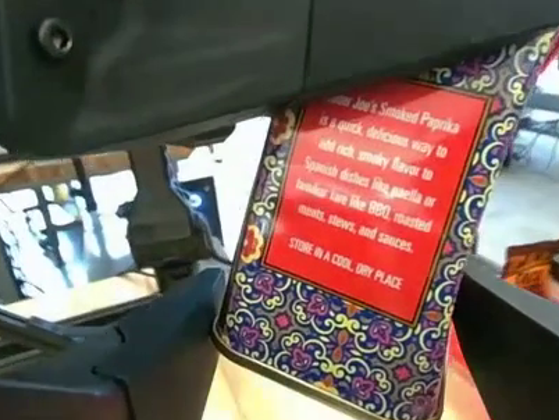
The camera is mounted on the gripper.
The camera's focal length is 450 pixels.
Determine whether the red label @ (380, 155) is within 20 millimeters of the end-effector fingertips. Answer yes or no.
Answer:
no
